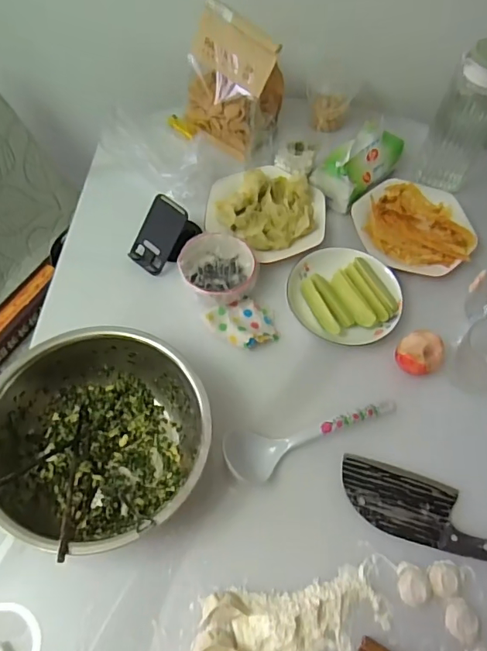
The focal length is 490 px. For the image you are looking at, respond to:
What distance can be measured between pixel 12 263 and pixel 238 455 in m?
0.783

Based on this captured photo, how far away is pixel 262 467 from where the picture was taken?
64.2 centimetres

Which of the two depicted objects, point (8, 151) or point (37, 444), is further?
point (8, 151)

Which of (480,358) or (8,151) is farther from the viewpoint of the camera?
(8,151)

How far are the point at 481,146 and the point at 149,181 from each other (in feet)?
1.967

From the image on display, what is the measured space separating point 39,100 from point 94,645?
4.845ft

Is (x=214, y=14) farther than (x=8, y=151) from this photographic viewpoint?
No

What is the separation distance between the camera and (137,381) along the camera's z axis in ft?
2.312

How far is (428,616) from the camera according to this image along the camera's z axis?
0.573 metres

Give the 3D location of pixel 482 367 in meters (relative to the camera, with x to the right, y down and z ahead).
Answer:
(0.361, 0.064, 0.734)

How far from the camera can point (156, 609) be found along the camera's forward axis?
57.4 cm

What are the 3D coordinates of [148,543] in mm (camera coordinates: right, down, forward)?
(-118, 271, 603)

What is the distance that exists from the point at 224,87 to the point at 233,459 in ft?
2.375

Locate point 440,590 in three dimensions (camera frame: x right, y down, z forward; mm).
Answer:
(243, 325, 588)

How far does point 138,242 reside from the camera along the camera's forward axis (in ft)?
2.709

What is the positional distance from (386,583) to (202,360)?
0.383 metres

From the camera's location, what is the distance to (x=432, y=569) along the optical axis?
1.979 feet

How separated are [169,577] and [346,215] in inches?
25.89

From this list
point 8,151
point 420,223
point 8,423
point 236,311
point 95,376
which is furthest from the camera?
point 8,151

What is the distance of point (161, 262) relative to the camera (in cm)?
81.1

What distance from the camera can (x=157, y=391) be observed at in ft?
2.292

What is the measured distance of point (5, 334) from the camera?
101.6 cm

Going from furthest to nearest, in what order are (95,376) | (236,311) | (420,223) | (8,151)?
1. (8,151)
2. (420,223)
3. (236,311)
4. (95,376)
